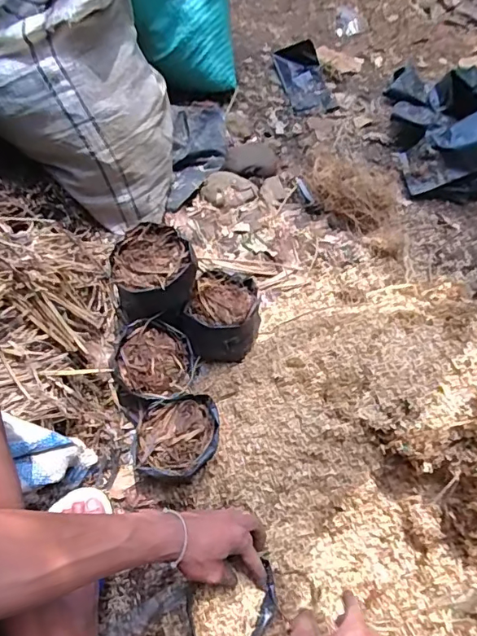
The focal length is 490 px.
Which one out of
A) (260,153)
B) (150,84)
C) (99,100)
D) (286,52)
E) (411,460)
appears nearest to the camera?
(411,460)

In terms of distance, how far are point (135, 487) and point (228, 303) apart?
295 millimetres

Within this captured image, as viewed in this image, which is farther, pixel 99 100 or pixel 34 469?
pixel 99 100

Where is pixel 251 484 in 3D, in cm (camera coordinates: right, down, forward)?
(1.5, 22.7, 63.7)

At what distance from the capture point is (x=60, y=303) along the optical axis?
0.652m

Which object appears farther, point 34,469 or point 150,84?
point 150,84

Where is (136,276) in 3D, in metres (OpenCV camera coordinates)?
(-0.142, -0.052, 0.663)

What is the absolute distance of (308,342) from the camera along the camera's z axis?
707mm

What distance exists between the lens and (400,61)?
1.258m

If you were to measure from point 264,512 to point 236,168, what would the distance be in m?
0.644

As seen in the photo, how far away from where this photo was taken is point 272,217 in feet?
3.050

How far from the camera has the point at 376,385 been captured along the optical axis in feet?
2.050

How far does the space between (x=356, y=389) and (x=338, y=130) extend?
0.654m

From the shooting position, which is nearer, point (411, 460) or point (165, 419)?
point (411, 460)

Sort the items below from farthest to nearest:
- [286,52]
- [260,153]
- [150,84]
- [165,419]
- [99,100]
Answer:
[286,52]
[260,153]
[150,84]
[99,100]
[165,419]

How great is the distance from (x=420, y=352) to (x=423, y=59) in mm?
916

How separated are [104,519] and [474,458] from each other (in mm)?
398

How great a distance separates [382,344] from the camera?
655 millimetres

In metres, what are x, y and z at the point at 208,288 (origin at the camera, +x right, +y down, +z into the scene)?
(-0.048, -0.038, 0.730)

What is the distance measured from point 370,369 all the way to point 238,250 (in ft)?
1.167

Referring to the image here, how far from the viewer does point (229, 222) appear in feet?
3.024

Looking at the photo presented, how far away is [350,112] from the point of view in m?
1.120

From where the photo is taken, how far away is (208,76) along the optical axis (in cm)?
103.0
